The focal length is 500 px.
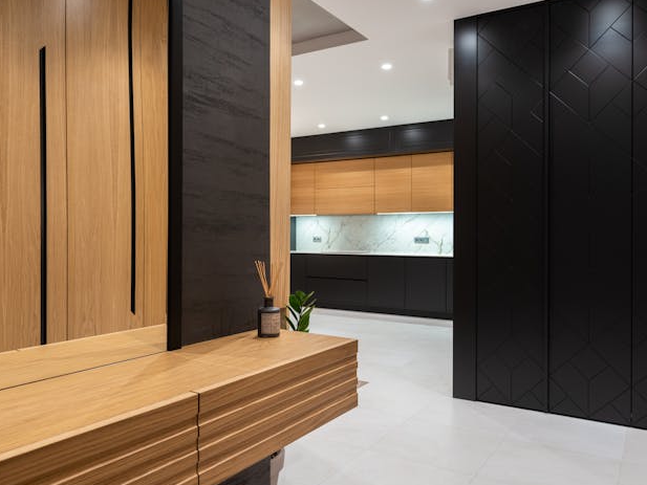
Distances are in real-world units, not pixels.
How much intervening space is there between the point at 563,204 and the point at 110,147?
2.76 meters

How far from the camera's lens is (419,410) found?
3.24 meters

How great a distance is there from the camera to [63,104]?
3.36 feet

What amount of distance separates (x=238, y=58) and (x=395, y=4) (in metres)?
1.89

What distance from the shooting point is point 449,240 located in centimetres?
679

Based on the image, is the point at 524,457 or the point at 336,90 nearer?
the point at 524,457

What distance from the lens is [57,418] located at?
868mm

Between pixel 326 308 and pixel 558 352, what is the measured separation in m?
4.56

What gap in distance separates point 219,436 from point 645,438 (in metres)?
2.67

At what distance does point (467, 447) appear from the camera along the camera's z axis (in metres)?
2.66

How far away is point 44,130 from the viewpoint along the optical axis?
98 centimetres

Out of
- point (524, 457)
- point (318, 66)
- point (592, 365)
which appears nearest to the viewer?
point (524, 457)

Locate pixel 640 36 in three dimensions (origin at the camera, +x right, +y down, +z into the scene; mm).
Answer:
(1813, -1183, 2867)

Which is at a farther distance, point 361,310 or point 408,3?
point 361,310

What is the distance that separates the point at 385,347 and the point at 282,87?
11.0ft

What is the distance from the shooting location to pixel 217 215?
1.54m

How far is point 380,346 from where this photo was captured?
5.08 meters

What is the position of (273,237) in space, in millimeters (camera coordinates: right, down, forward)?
(-224, -24, 2222)

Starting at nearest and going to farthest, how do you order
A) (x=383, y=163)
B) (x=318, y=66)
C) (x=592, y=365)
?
1. (x=592, y=365)
2. (x=318, y=66)
3. (x=383, y=163)

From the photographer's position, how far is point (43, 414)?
887 millimetres

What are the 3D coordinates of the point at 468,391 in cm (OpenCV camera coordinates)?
(97, 100, 340)

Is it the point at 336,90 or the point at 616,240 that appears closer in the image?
the point at 616,240

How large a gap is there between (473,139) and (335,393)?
7.75 ft
